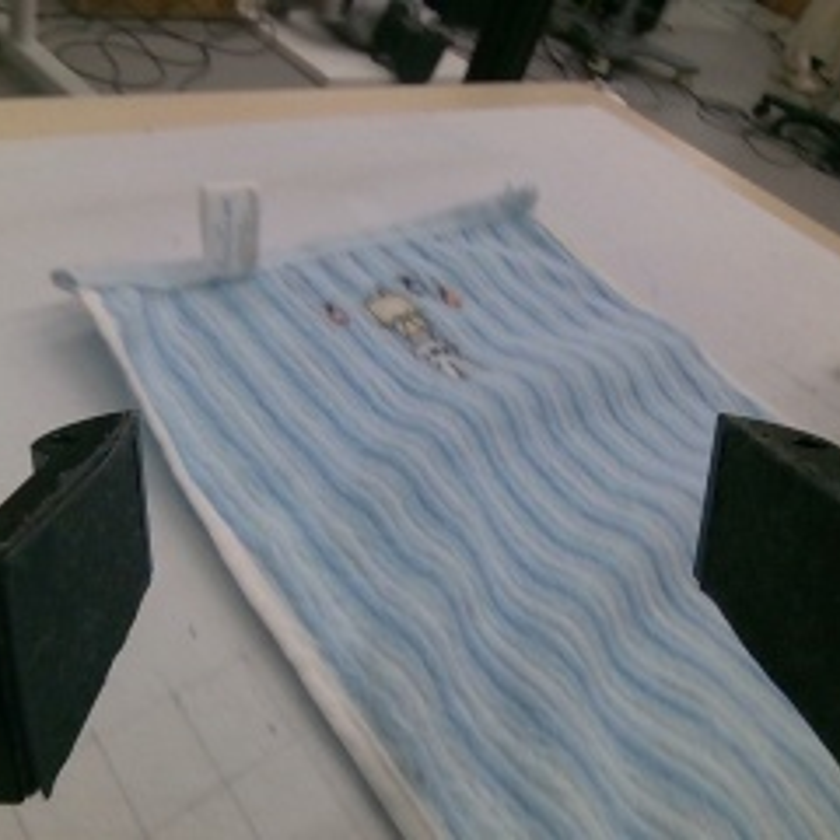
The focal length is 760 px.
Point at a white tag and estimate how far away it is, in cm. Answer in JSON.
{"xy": [229, 201], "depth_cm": 28.5}
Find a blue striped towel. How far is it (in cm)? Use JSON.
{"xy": [428, 411], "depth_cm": 28.1}
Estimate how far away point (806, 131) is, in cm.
309.7
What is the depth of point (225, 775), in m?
0.170
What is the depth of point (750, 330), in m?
0.399
